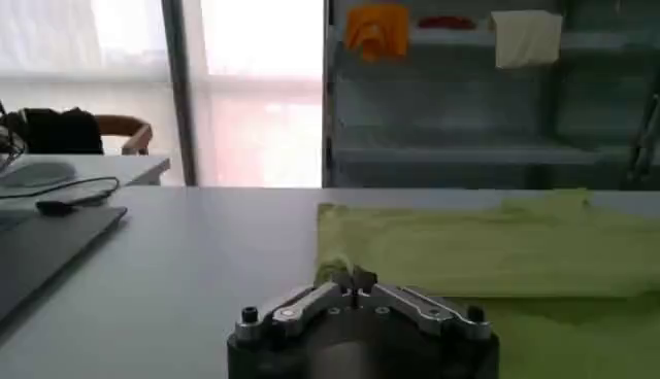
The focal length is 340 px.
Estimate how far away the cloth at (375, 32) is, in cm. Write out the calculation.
Actual span ≈ 18.0 cm
Edges: (345, 32), (407, 32)
Span in pixels = 407 − 345 = 62 px
Depth = focal length × actual span / span in pixels = 340 × 18.0 / 62 = 98.7 cm
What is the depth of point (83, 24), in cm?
153.8
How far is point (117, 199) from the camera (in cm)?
51.3
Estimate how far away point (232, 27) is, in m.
1.516
